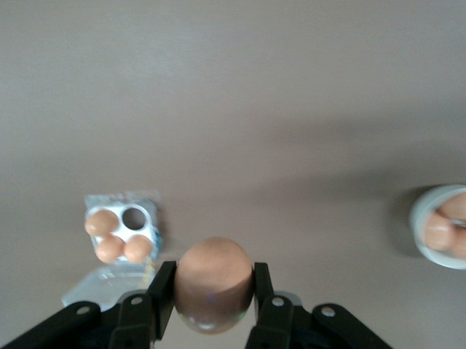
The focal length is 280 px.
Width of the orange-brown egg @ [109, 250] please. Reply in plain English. The orange-brown egg @ [109, 250]: about 44 mm.
